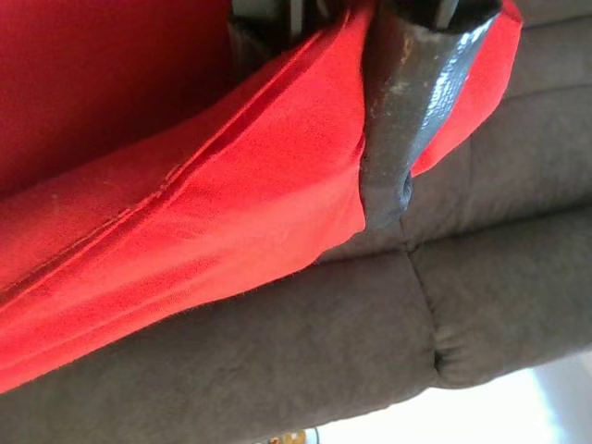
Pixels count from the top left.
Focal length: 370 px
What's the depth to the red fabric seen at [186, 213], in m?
0.058 metres
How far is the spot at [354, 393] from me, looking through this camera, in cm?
47.6 centimetres
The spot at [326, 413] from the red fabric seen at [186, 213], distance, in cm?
48.9 centimetres
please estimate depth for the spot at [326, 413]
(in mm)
475 millimetres
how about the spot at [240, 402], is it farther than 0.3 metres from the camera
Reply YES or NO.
YES
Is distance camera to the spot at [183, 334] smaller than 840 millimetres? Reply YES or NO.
YES
